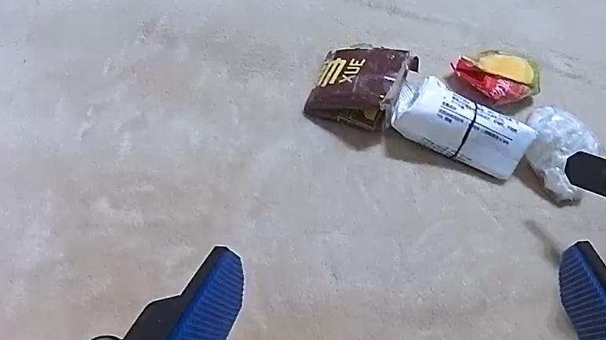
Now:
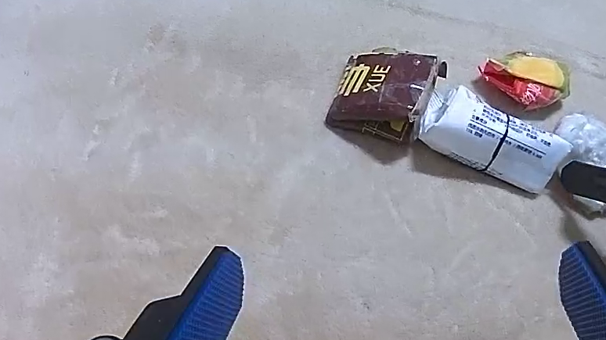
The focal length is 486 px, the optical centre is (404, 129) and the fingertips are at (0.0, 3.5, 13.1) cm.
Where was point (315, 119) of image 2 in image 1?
[295, 108]
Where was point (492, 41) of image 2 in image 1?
[466, 40]
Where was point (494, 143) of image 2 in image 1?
[463, 129]
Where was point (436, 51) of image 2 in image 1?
[410, 47]
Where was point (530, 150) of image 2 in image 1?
[497, 136]
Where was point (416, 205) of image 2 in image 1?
[386, 187]
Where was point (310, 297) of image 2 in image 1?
[283, 266]
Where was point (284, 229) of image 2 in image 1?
[262, 204]
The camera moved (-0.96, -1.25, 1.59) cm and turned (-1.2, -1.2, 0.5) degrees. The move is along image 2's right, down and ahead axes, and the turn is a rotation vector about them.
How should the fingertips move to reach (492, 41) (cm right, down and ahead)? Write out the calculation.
Match in image 1: (466, 40)
Lens distortion: too large to triangulate
Depth by eye ≈ 36.0 cm
Right of the camera = (x - centre x) · depth / focal length = (492 - 404) · 36.0 / 486 = 6.5 cm
Down from the camera = (y - centre y) · depth / focal length = (41 - 129) · 36.0 / 486 = -6.5 cm
From the fingertips = (right, down, depth) - fingertips = (6.5, -6.5, 36.0) - (0.0, 3.5, 13.1) = (6.5, -10.0, 22.9) cm
Between the fingers? no
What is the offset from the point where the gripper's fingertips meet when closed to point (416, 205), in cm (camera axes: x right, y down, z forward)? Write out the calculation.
Match in image 1: (386, 187)
Lens distortion: small
With the camera's turn undone = (386, 187) rotated by (1.2, 1.2, -0.5) degrees = (397, 177)
Parallax in y = 177 - 205 = -28 px
Pixels from centre = 177 - 129 = 48 px
Depth = (focal length · move down - pixels from centre · move ahead) / parallax = (486 · (-1.25) - 48 · 1.59) / (-28) = (-607.5 - 76.32) / (-28) = -683.82 / (-28) = 24.4 cm
Right of the camera = (x - centre x) · depth / focal length = (416 - 404) · 24.4 / 486 = 0.6 cm
Down from the camera = (y - centre y) · depth / focal length = (205 - 129) · 24.4 / 486 = 3.8 cm
From the fingertips = (right, down, depth) - fingertips = (0.6, 3.8, 24.4) - (0.0, 3.5, 13.1) = (0.6, 0.3, 11.3) cm
Between the fingers? no
